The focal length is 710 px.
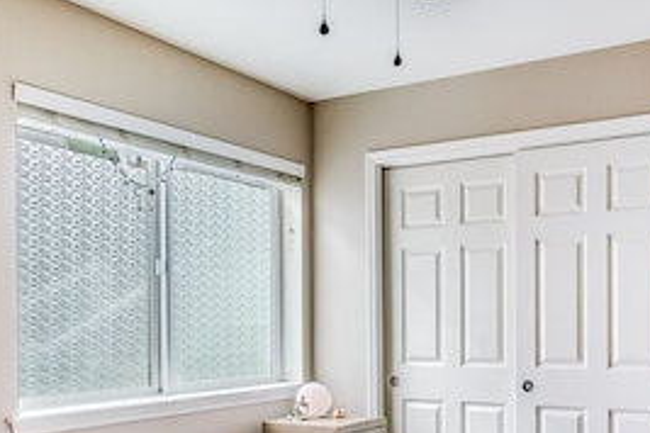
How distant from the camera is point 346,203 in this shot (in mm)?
4027

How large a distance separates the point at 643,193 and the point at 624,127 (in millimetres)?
311

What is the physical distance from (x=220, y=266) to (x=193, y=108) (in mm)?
752

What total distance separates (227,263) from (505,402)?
1.55 m

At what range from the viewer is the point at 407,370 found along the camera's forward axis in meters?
3.75

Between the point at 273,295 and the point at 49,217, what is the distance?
1248mm

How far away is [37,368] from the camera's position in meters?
2.94

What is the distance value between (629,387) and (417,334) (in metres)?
1.19

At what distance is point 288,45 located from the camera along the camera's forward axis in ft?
11.2

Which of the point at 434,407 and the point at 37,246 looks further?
the point at 434,407

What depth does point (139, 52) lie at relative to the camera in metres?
3.39

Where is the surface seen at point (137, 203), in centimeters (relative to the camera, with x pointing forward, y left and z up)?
(337, 77, 4)

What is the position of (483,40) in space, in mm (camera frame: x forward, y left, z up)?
(3195, -718, 778)

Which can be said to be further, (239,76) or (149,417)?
(239,76)

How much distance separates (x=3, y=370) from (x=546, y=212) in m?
2.29

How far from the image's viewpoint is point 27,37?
300cm

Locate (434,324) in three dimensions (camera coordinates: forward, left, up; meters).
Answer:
(3.68, -0.58, -0.57)

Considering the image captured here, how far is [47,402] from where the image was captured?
2.96 meters

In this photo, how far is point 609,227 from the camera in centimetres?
309

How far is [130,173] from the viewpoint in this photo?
11.0 ft
